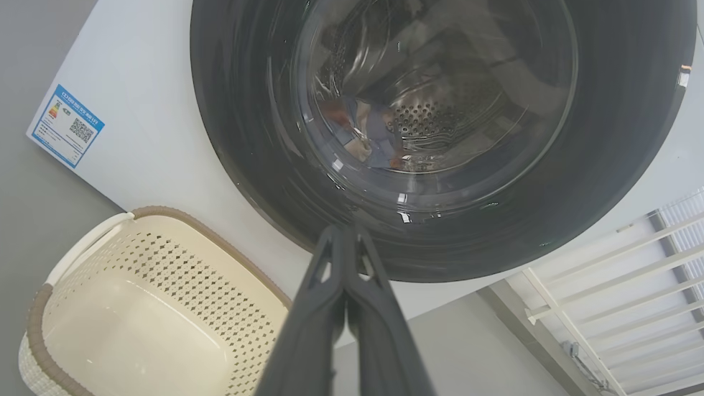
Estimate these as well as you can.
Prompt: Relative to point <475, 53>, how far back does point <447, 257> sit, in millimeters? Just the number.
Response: 67

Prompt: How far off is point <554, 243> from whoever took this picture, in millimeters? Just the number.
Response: 408

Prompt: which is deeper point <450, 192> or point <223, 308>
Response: point <223, 308>

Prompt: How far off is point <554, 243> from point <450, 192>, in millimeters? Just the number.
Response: 133

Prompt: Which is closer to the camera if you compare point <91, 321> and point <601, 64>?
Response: point <601, 64>

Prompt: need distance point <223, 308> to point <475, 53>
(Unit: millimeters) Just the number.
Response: 485

